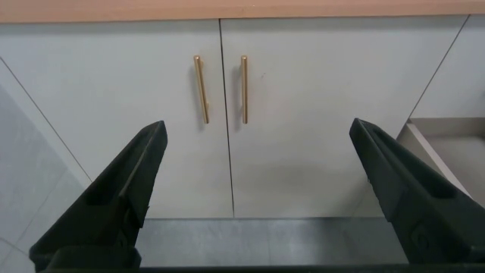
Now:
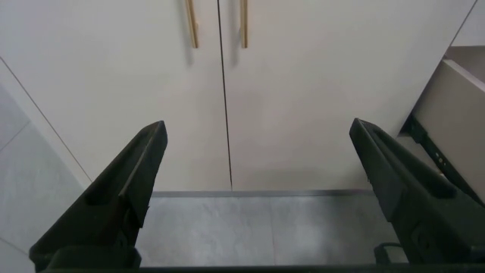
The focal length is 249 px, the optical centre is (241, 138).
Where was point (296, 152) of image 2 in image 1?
[289, 189]
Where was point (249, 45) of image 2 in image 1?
[249, 120]
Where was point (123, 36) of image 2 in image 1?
[149, 111]
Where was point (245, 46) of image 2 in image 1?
[245, 122]
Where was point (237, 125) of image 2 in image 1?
[239, 170]
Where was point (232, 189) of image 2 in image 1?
[234, 215]
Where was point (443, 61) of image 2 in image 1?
[406, 124]
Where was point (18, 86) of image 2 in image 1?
[61, 143]
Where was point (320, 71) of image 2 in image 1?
[306, 133]
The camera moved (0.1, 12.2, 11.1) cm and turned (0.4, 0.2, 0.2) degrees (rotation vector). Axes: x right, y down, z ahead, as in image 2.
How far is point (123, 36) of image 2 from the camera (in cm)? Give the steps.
In image 1: (149, 111)
Lens distortion: small
Corrected for the turn = (149, 111) rotated by (-0.4, -0.2, -0.2) degrees = (148, 113)
Shift in y = 113 - 36 = 77 px
Pixels from centre = 113 - 138 = -25 px
Depth = (focal length * move down - pixels from centre * move ahead) / shift = (249 * 12.2 - (-25) * 11.1) / 77 = (3037.8 - (-277.5)) / 77 = 3315.3 / 77 = 43.1 cm
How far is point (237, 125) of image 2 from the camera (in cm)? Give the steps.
In image 1: (239, 170)
Lens distortion: small
Corrected for the turn = (239, 170) rotated by (-0.4, -0.2, -0.2) degrees = (238, 172)
Shift in y = 172 - 125 = 47 px
Pixels from centre = 172 - 138 = 34 px
Depth = (focal length * move down - pixels from centre * move ahead) / shift = (249 * 12.2 - 34 * 11.1) / 47 = (3037.8 - 377.4) / 47 = 2660.4 / 47 = 56.6 cm
